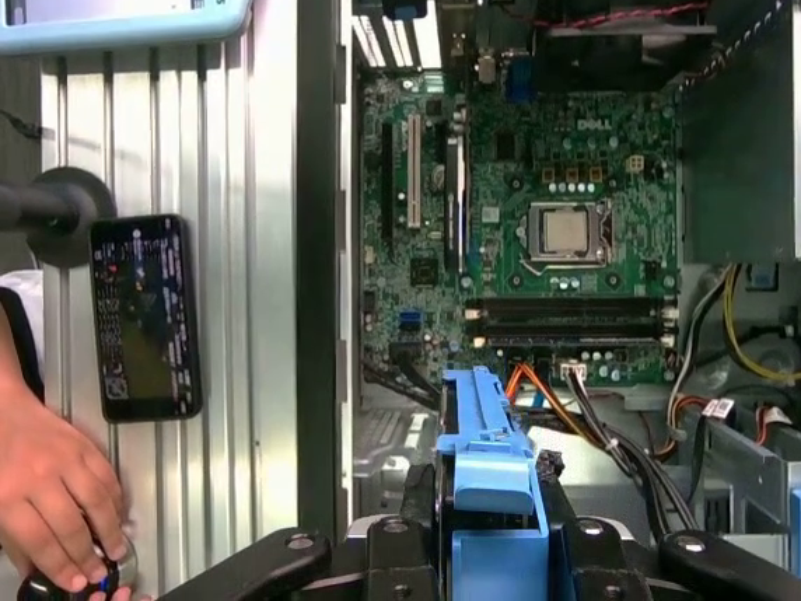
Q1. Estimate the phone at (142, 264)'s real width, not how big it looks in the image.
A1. 83 millimeters.

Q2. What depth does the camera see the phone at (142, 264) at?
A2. 442 millimeters.

